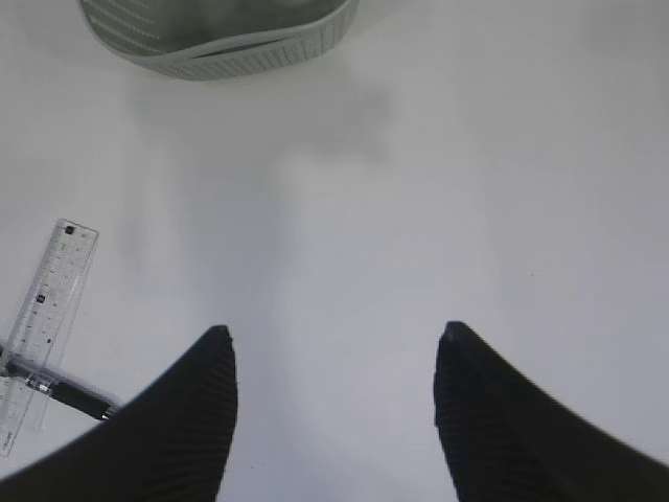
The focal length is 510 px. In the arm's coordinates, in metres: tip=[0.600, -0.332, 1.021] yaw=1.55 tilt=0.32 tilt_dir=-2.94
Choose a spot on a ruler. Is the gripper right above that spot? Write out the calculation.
Ruler: pixel (47, 315)
Spot straight below the gripper: (349, 232)
Error right in the picture: about -0.207 m
Error up in the picture: about -0.056 m
Picture right, in the arm's axes = (cos(yaw), sin(yaw)) = (cos(1.55), sin(1.55)) = (0.021, 1.000)
Picture up, in the arm's axes = (-sin(yaw), cos(yaw)) = (-1.000, 0.021)
Move = error right * picture right + error up * picture up = -0.207 * (0.021, 1.000) + (-0.056) * (-1.000, 0.021) = (0.052, -0.208) m
New position = tip + move = (0.600, -0.332) + (0.052, -0.208) = (0.652, -0.540) m
Distance to move = sqrt(0.052^2 + (-0.208)^2) = 0.214 m
Lined up (within 0.02 m)? 0.214 >= 0.02, so no
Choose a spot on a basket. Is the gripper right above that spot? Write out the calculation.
Basket: pixel (231, 43)
Spot straight below the gripper: (349, 232)
Error right in the picture: about -0.054 m
Error up in the picture: about 0.101 m
Picture right, in the arm's axes = (cos(yaw), sin(yaw)) = (cos(1.55), sin(1.55)) = (0.021, 1.000)
Picture up, in the arm's axes = (-sin(yaw), cos(yaw)) = (-1.000, 0.021)
Move = error right * picture right + error up * picture up = -0.054 * (0.021, 1.000) + 0.101 * (-1.000, 0.021) = (-0.102, -0.052) m
New position = tip + move = (0.600, -0.332) + (-0.102, -0.052) = (0.498, -0.384) m
Distance to move = sqrt((-0.102)^2 + (-0.052)^2) = 0.114 m
Lined up (within 0.02 m)? 0.114 >= 0.02, so no
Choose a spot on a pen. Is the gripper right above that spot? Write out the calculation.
Pen: pixel (68, 392)
Spot straight below the gripper: (349, 232)
Error right in the picture: about -0.190 m
Error up in the picture: about -0.107 m
Picture right, in the arm's axes = (cos(yaw), sin(yaw)) = (cos(1.55), sin(1.55)) = (0.021, 1.000)
Picture up, in the arm's axes = (-sin(yaw), cos(yaw)) = (-1.000, 0.021)
Move = error right * picture right + error up * picture up = -0.190 * (0.021, 1.000) + (-0.107) * (-1.000, 0.021) = (0.103, -0.192) m
New position = tip + move = (0.600, -0.332) + (0.103, -0.192) = (0.703, -0.524) m
Distance to move = sqrt(0.103^2 + (-0.192)^2) = 0.218 m
Lined up (within 0.02 m)? 0.218 >= 0.02, so no
